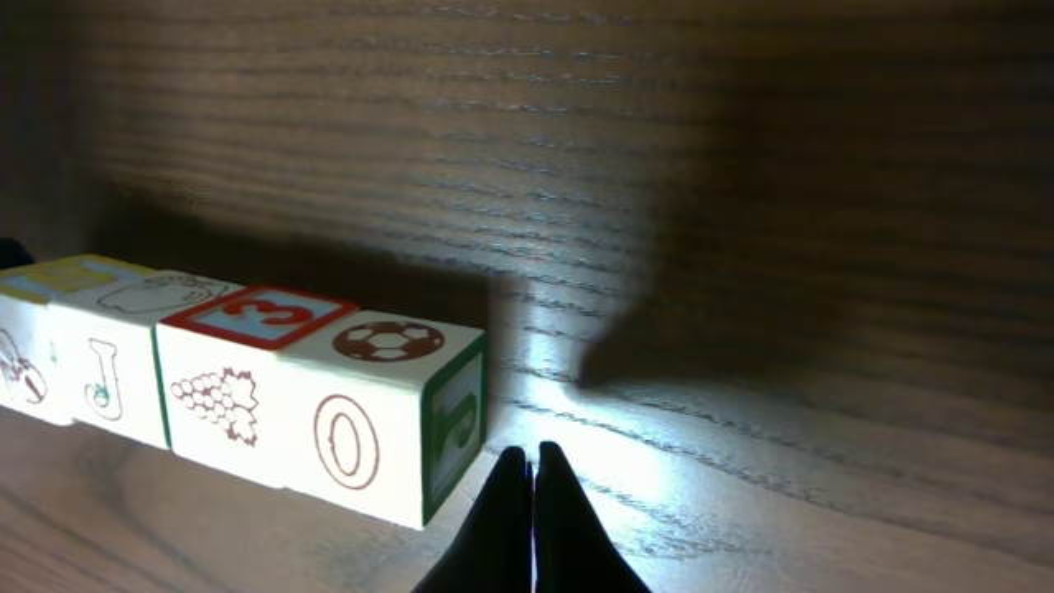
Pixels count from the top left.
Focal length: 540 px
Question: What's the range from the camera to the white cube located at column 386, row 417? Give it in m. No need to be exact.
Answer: Roughly 0.09 m.

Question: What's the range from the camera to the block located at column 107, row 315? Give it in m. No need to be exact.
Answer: Roughly 0.11 m.

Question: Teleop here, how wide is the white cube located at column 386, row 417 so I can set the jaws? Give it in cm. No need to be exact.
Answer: Roughly 4 cm.

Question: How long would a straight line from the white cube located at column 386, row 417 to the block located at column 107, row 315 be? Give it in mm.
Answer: Roughly 67 mm.

